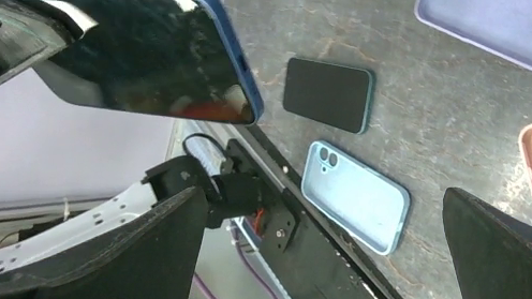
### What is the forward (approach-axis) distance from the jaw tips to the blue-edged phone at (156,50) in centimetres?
6.6cm

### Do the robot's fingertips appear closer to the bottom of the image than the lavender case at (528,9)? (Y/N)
Y

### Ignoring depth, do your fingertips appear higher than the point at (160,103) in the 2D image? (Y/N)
N

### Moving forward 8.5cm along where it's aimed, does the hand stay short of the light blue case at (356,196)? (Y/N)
Y

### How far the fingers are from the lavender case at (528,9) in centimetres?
26.9cm

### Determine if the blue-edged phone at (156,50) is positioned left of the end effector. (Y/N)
Y

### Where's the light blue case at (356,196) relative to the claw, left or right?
Right

